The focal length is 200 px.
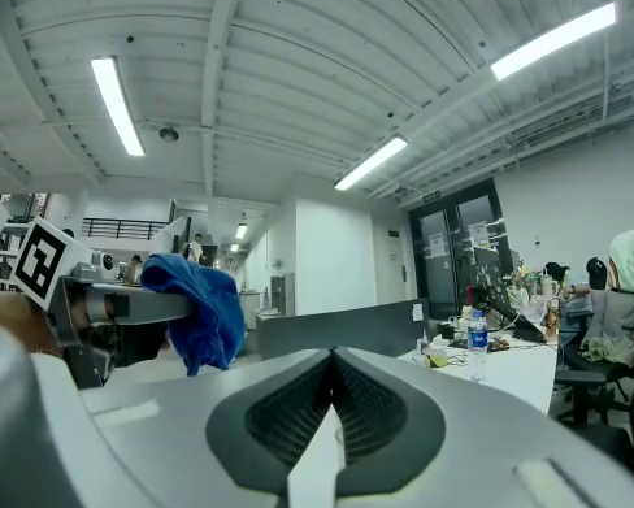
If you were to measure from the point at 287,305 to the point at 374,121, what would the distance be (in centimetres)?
258.1

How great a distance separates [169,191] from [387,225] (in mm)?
4071

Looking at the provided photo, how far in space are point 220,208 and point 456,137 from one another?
421.7 cm

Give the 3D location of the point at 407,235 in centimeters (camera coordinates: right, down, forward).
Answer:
(191.2, -38.9, 390.6)

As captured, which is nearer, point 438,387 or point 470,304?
point 438,387

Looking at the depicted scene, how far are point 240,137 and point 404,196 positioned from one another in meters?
3.300

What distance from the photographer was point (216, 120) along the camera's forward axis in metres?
1.863

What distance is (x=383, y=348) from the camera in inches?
28.86

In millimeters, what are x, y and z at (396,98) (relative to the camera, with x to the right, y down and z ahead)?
(792, -1607, 1602)

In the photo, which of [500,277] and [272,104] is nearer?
[500,277]

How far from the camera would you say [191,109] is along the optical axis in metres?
1.667

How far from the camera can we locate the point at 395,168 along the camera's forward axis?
2857 millimetres

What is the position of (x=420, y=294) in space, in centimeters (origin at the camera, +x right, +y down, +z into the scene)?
(212.5, 84.2, 370.3)

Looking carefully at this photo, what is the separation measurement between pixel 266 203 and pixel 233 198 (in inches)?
25.04

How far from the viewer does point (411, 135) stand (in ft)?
6.199

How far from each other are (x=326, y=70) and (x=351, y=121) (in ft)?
2.311

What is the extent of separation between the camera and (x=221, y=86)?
4.757 ft

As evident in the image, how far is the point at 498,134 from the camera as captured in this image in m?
1.562

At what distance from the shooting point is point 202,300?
17.2 centimetres

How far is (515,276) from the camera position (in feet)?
4.347

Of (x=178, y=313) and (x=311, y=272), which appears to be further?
(x=311, y=272)

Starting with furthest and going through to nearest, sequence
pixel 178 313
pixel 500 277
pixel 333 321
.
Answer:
pixel 500 277 → pixel 333 321 → pixel 178 313

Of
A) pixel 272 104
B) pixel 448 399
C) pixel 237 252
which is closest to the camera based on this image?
pixel 448 399
